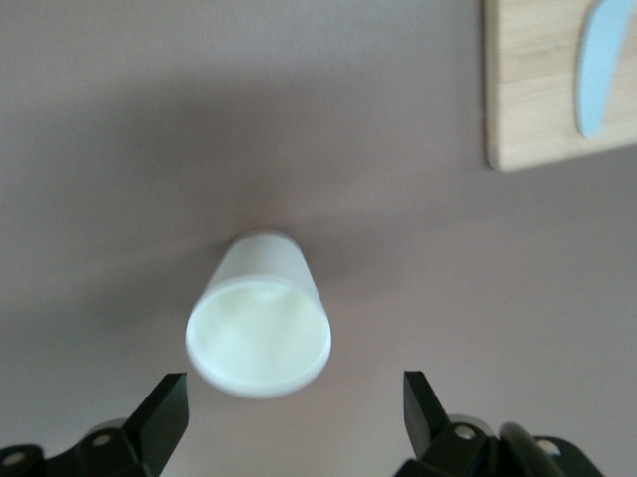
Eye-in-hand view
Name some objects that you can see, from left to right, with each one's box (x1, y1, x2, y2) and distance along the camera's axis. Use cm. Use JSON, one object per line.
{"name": "white cup", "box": [186, 231, 331, 398], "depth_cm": 26.2}
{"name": "wooden cutting board", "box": [484, 0, 637, 171], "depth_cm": 22.4}
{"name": "light blue knife", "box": [576, 0, 637, 137], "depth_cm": 22.1}

